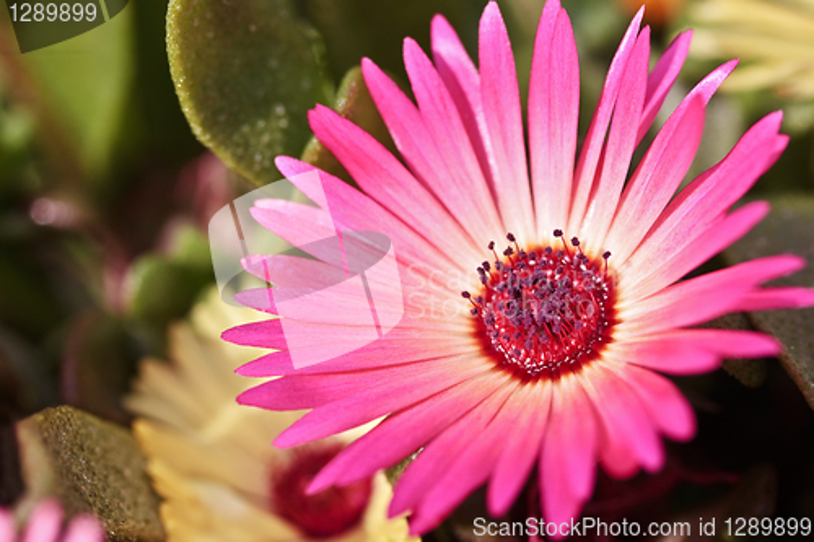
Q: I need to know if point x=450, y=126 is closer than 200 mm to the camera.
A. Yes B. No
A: A
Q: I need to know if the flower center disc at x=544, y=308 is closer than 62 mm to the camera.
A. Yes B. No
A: B
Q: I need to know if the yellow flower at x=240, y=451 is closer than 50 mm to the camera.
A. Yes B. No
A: B
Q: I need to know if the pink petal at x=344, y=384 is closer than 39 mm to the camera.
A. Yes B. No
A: B
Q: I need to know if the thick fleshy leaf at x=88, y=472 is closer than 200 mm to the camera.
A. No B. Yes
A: B
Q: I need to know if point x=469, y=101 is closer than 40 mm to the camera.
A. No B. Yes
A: A
